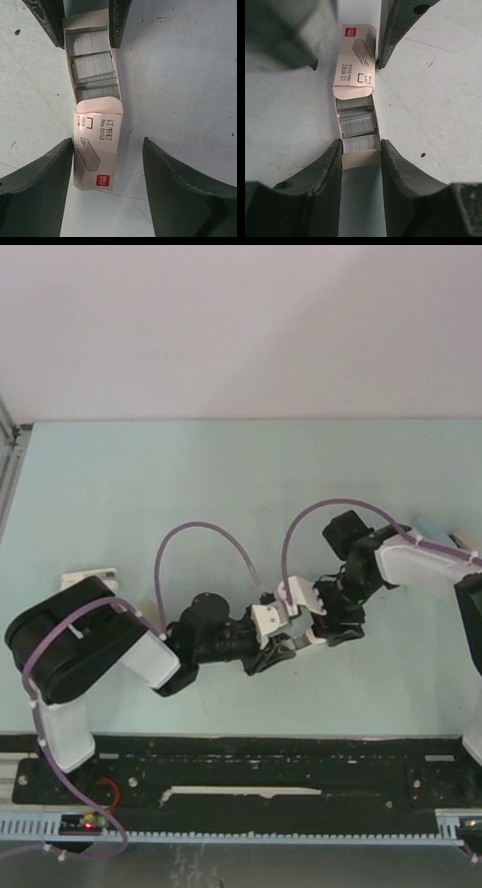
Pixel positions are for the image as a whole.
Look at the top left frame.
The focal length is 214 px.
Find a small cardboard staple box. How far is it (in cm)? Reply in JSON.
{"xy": [95, 123], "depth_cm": 12.6}
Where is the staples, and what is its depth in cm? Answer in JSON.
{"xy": [93, 64], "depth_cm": 12.6}
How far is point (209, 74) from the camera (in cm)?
13.7
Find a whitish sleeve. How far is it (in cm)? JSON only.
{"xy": [95, 153], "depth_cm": 13.3}
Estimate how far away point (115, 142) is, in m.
0.131
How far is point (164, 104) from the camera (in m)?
0.144
